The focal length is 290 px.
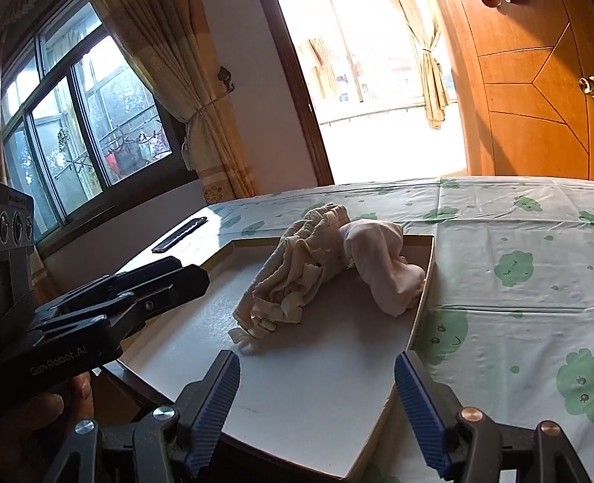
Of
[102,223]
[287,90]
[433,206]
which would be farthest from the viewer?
[102,223]

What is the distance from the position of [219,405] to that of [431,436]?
6.2 cm

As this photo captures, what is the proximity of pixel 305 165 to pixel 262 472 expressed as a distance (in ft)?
3.553

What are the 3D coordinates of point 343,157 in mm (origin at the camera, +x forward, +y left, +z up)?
(2437, -389, 731)

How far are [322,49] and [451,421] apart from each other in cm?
187.5

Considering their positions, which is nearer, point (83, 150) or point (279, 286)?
point (279, 286)

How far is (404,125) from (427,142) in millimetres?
259

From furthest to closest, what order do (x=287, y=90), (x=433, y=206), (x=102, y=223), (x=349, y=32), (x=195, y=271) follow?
(x=349, y=32) → (x=102, y=223) → (x=287, y=90) → (x=433, y=206) → (x=195, y=271)

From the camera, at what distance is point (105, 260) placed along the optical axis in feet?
4.384

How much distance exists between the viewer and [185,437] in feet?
0.186

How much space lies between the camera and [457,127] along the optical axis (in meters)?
2.223

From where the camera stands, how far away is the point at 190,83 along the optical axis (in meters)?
0.937

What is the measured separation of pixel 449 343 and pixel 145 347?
0.299m

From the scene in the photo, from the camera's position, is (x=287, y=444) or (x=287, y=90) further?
(x=287, y=90)

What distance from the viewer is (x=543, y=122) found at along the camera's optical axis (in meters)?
0.568

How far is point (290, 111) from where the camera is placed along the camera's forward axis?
1.036m

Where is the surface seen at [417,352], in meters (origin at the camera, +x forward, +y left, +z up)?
(0.178, -0.082, -0.074)

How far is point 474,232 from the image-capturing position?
0.288m

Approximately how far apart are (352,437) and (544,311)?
173 millimetres

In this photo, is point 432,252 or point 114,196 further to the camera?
point 114,196

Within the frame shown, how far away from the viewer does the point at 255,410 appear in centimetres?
17.4

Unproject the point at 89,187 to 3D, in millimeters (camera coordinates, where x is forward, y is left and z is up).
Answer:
(1317, 1154, 337)

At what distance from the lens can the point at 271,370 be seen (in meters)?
0.205
